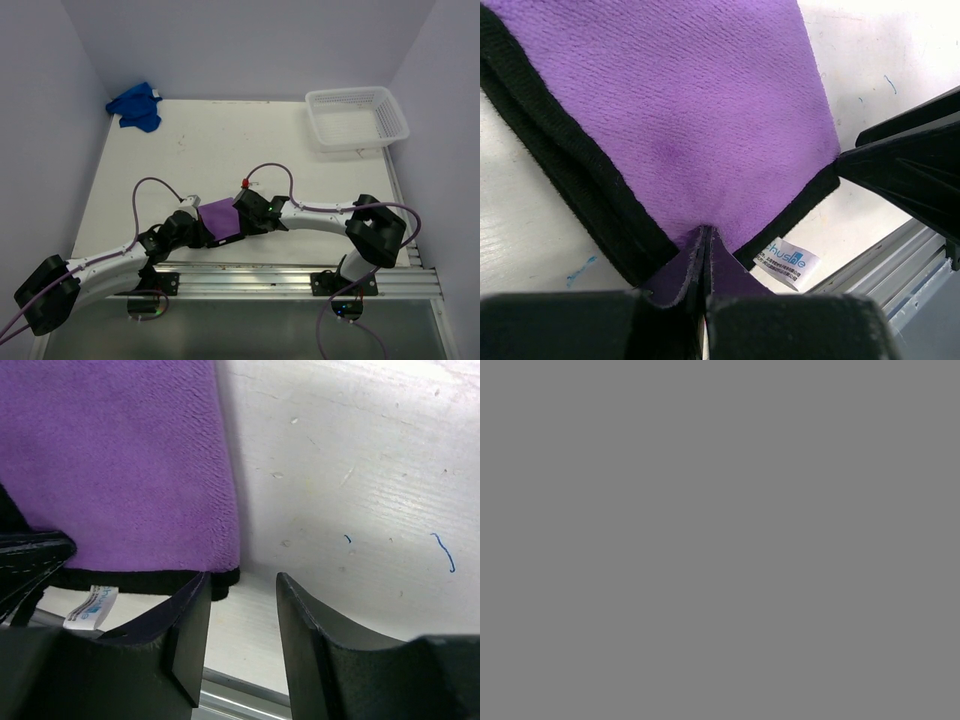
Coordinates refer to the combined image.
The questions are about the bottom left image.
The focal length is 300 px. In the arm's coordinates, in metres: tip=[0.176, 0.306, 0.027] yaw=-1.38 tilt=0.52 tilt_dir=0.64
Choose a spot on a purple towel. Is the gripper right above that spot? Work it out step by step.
Purple towel: pixel (120, 457)
Where the gripper would land: (251, 564)
Offset right in the image: about -0.060 m
Offset up in the image: about 0.058 m
Image right, in the arm's axes = (cos(yaw), sin(yaw)) = (cos(-1.38), sin(-1.38)) = (0.190, -0.982)
Image up, in the arm's axes = (-sin(yaw), cos(yaw)) = (0.982, 0.190)
Move = offset right * image right + offset up * image up = -0.060 * (0.190, -0.982) + 0.058 * (0.982, 0.190) = (0.046, 0.070) m
Goal = tip + move = (0.176, 0.306) + (0.046, 0.070) = (0.222, 0.376) m
Distance to move = sqrt(0.046^2 + 0.070^2) = 0.084 m
Lined up (within 0.02 m)? 0.084 >= 0.02, so no
